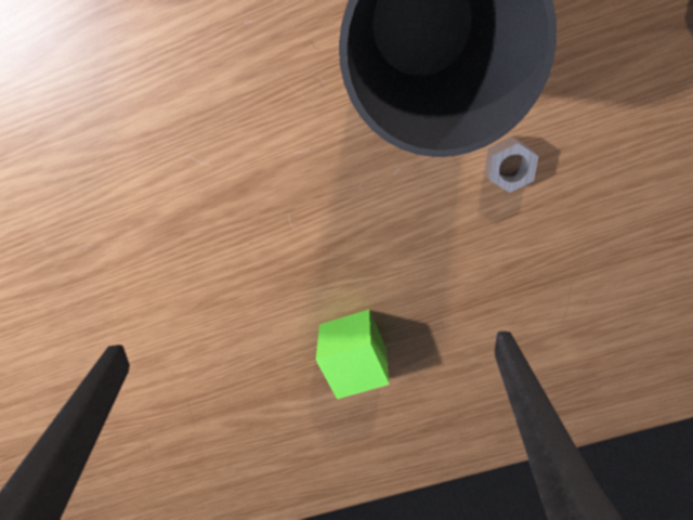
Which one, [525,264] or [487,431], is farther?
[487,431]

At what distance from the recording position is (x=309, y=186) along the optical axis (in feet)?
1.043

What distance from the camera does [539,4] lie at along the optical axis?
0.188m

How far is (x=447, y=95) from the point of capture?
0.829 feet

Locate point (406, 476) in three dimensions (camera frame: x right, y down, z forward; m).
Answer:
(0.052, 0.186, 0.451)

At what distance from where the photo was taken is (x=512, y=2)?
8.28 inches

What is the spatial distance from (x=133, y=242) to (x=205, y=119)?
0.312 ft

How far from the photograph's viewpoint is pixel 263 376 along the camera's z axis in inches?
15.55

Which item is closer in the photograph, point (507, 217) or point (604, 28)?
point (604, 28)

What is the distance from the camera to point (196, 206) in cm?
32.6

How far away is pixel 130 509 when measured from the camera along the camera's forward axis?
475mm

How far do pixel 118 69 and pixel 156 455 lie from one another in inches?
11.93

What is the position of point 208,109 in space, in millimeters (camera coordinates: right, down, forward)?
(-76, -83, 296)

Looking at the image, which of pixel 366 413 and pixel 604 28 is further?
pixel 366 413

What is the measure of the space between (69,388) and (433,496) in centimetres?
174.1

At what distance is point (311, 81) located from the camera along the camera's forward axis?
11.30 inches

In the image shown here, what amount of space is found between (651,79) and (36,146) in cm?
34.6

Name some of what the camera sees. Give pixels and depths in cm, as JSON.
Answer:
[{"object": "cube", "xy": [352, 354], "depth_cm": 33.6}, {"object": "nut", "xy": [520, 172], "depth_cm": 30.4}, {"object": "cup", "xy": [445, 68], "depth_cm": 27.7}]
